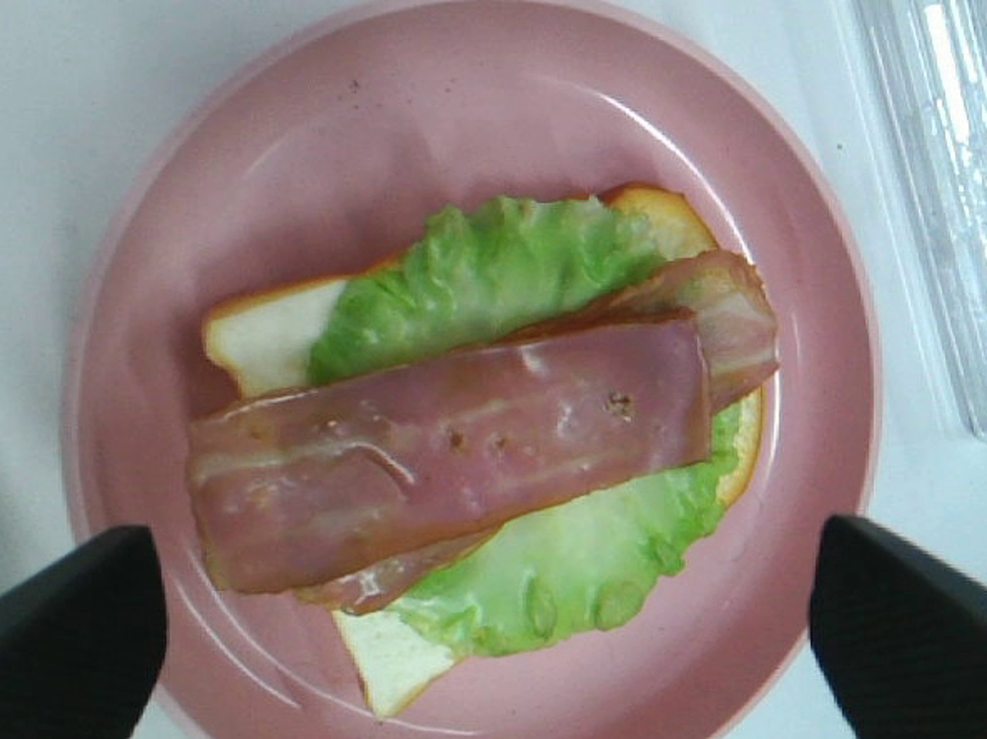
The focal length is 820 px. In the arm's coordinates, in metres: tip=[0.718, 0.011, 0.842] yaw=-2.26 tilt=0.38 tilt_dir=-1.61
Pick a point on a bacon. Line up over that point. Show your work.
Bacon: at (315, 483)
Going straight down, the gripper lands at: (387, 459)
Offset right in the image: about -0.016 m
Offset up in the image: about -0.006 m
Image right, in the arm's axes = (cos(yaw), sin(yaw)) = (cos(-2.26), sin(-2.26)) = (-0.636, -0.772)
Image up, in the arm's axes = (-sin(yaw), cos(yaw)) = (0.772, -0.636)
Move = offset right * image right + offset up * image up = -0.016 * (-0.636, -0.772) + (-0.006) * (0.772, -0.636) = (0.006, 0.016) m
Target = tip + move = (0.718, 0.011) + (0.006, 0.016) = (0.724, 0.027) m
Distance to move = sqrt(0.006^2 + 0.016^2) = 0.017 m
Lined up already (within 0.02 m)? 0.017 < 0.02, so yes
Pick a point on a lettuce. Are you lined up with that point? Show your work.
Lettuce: at (575, 566)
Going straight down, the gripper lands at: (387, 459)
Offset right in the image: about 0.050 m
Offset up in the image: about -0.033 m
Image right, in the arm's axes = (cos(yaw), sin(yaw)) = (cos(-2.26), sin(-2.26)) = (-0.636, -0.772)
Image up, in the arm's axes = (-sin(yaw), cos(yaw)) = (0.772, -0.636)
Move = offset right * image right + offset up * image up = 0.050 * (-0.636, -0.772) + (-0.033) * (0.772, -0.636) = (-0.057, -0.018) m
Target = tip + move = (0.718, 0.011) + (-0.057, -0.018) = (0.661, -0.007) m
Distance to move = sqrt((-0.057)^2 + (-0.018)^2) = 0.060 m
Lined up (within 0.02 m)? 0.060 >= 0.02, so no
